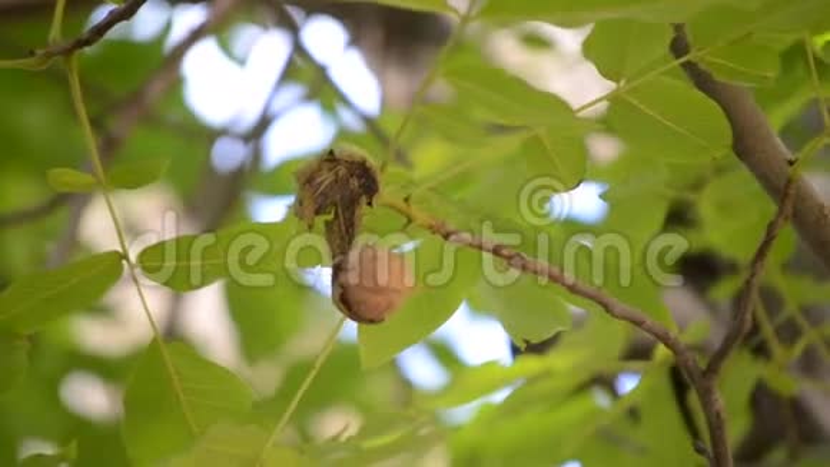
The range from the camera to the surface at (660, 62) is 909 mm.
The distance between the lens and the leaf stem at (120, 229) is 902 mm.
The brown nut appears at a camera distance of 843 mm.
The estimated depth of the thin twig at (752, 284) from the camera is 879 mm.
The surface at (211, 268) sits 879 mm from the camera.
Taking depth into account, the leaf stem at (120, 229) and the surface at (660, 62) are 253 mm apart.
